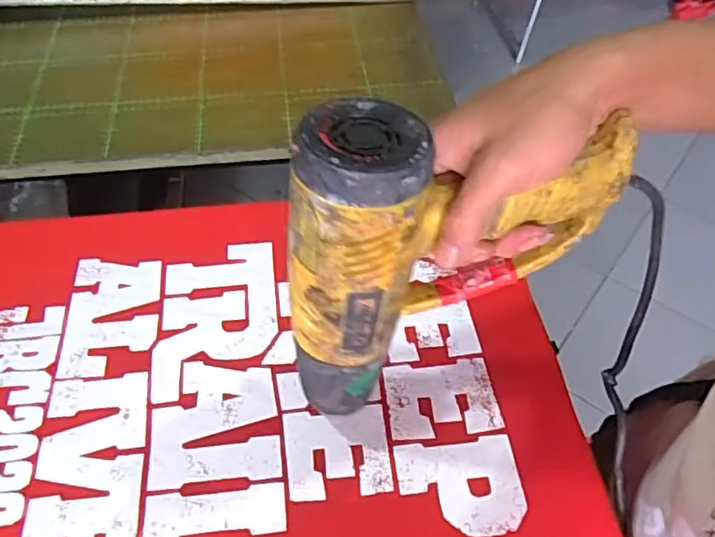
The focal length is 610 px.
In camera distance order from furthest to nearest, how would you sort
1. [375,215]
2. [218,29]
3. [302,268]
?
[218,29] → [302,268] → [375,215]

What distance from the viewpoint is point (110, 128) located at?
68.3cm

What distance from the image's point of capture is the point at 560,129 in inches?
11.99

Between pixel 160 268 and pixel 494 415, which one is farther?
pixel 160 268

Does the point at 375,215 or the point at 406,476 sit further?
the point at 406,476

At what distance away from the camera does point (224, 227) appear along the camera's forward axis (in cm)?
59.3

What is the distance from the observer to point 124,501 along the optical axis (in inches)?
16.91

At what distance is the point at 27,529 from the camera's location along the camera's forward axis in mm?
415

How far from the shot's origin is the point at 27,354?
502mm

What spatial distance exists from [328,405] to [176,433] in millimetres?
130

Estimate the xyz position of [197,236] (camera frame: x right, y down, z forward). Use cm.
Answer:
(-15.6, -3.1, 58.3)

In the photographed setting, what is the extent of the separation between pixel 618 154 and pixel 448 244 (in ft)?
0.34

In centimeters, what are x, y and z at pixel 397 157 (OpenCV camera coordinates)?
(1.9, -5.2, 28.7)

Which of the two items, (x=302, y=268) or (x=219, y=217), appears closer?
(x=302, y=268)

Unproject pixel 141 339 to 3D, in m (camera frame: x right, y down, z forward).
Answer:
(-0.185, 0.061, 0.515)

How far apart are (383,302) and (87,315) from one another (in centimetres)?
31.6

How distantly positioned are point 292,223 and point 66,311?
0.31 metres

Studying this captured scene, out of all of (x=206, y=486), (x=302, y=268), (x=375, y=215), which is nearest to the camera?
(x=375, y=215)

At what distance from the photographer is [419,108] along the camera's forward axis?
74.5 cm

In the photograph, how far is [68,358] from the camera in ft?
1.65

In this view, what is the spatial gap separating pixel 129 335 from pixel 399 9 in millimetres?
613

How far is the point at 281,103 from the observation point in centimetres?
74.0

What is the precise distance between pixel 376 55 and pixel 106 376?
1.757 feet
